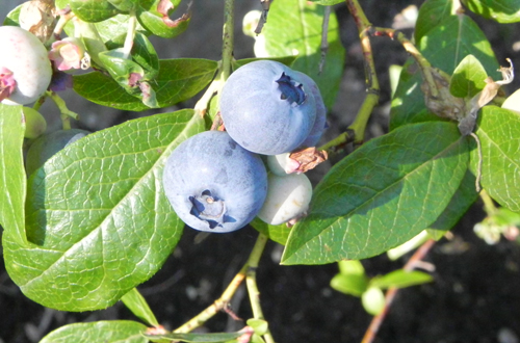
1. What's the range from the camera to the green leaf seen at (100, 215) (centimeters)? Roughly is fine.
12cm.
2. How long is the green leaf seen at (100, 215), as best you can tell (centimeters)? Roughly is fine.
4cm.
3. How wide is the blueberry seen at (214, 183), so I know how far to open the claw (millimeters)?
14mm.
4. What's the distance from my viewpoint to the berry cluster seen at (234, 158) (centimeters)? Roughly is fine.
11cm.
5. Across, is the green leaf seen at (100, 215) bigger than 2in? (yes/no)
No.
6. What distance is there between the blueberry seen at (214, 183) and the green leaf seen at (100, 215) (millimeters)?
26mm.
